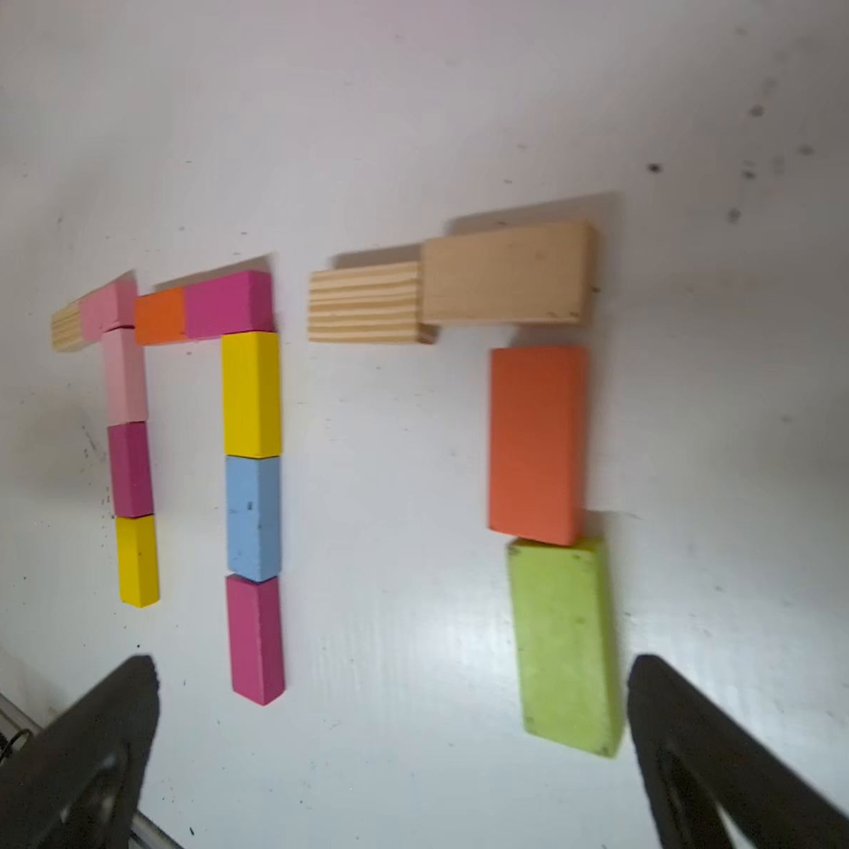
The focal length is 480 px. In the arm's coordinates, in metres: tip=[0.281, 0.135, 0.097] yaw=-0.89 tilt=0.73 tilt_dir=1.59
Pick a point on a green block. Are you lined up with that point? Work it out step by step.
Green block: at (565, 638)
Where the gripper would land, going straight down: (529, 569)
Error right in the image ≈ 0.012 m
Error up in the image ≈ -0.019 m
Image right, in the arm's axes = (cos(yaw), sin(yaw)) = (cos(-0.89), sin(-0.89)) = (0.629, -0.777)
Image up, in the arm's axes = (-sin(yaw), cos(yaw)) = (0.777, 0.629)
Move = error right × image right + error up × image up = 0.012 × (0.629, -0.777) + (-0.019) × (0.777, 0.629) = (-0.007, -0.021) m
Goal = tip + move = (0.281, 0.135) + (-0.007, -0.021) = (0.274, 0.114) m
Distance to move = √((-0.007)² + (-0.021)²) = 0.022 m
Lined up (within 0.02 m)? 0.022 ≥ 0.02, so no
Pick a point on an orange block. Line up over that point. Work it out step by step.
Orange block: at (533, 440)
Where the gripper would land, going straight down: (529, 569)
Error right in the image ≈ 0.001 m
Error up in the image ≈ 0.041 m
Image right, in the arm's axes = (cos(yaw), sin(yaw)) = (cos(-0.89), sin(-0.89)) = (0.629, -0.777)
Image up, in the arm's axes = (-sin(yaw), cos(yaw)) = (0.777, 0.629)
Move = error right × image right + error up × image up = 0.001 × (0.629, -0.777) + 0.041 × (0.777, 0.629) = (0.032, 0.025) m
Goal = tip + move = (0.281, 0.135) + (0.032, 0.025) = (0.313, 0.160) m
Distance to move = √(0.032² + 0.025²) = 0.041 m
Already lined up (within 0.02 m)? 0.041 ≥ 0.02, so no
